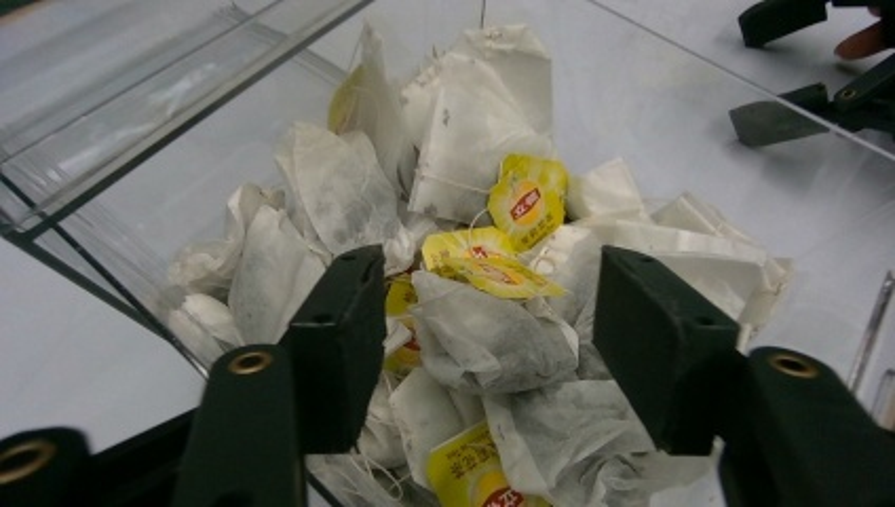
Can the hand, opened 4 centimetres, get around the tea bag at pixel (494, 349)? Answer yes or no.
yes

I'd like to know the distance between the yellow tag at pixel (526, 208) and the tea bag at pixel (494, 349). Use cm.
6.5 centimetres

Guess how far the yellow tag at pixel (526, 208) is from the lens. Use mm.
163 millimetres

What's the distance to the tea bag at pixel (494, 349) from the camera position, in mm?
115 millimetres

